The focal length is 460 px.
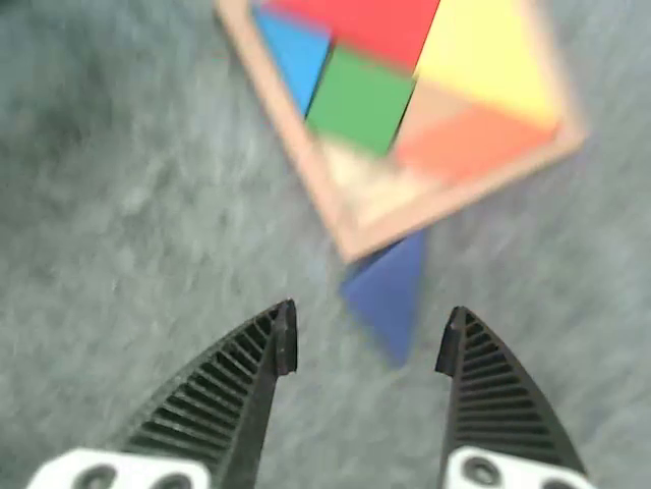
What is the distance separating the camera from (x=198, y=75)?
0.189 metres

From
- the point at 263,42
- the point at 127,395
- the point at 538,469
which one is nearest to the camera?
the point at 538,469

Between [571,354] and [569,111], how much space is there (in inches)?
4.65

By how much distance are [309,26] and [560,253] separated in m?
0.156

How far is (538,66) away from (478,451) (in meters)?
0.181

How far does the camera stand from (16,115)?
0.182 meters

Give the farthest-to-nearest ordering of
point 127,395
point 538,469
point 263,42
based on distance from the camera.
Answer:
point 127,395 > point 263,42 > point 538,469

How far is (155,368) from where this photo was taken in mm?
204

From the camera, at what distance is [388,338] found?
8.18 inches

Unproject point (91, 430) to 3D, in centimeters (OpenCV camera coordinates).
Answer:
(-10.1, 8.4, 20.4)

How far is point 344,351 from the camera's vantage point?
0.705 feet

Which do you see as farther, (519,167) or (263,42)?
(519,167)

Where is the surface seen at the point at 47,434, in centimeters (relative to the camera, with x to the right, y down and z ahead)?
(-11.9, 8.5, 20.2)

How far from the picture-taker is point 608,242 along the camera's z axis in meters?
0.227

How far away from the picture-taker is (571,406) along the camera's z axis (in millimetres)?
237

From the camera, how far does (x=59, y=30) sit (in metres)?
0.180

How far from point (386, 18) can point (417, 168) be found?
0.062m

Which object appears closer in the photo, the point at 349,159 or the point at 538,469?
the point at 538,469

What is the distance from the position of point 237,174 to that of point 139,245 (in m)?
0.051

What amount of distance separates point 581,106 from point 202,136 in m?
0.172

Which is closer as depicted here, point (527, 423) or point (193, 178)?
point (527, 423)

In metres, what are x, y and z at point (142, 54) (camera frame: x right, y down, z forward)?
(-0.071, -0.073, 0.185)

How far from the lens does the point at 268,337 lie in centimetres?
11.1
